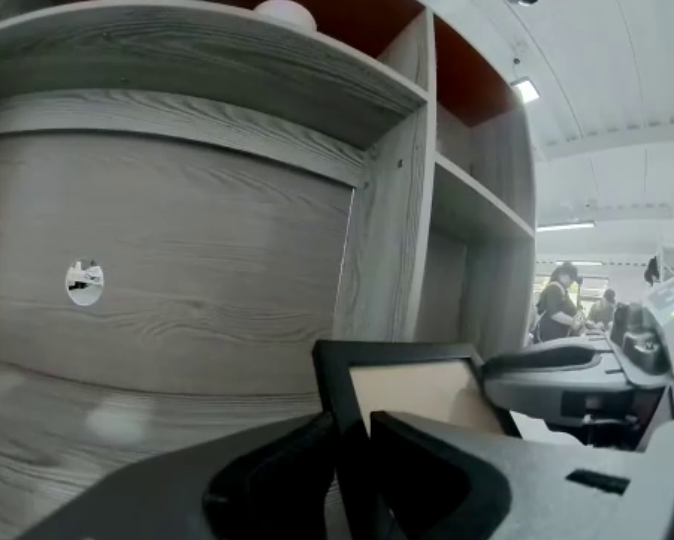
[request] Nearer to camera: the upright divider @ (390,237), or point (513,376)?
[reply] point (513,376)
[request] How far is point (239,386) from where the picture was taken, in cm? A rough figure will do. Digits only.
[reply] 23
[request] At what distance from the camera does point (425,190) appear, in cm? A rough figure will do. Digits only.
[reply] 18
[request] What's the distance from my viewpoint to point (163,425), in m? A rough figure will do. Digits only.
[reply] 0.14
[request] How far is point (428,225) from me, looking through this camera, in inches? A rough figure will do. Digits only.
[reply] 7
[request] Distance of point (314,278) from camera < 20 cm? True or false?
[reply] False
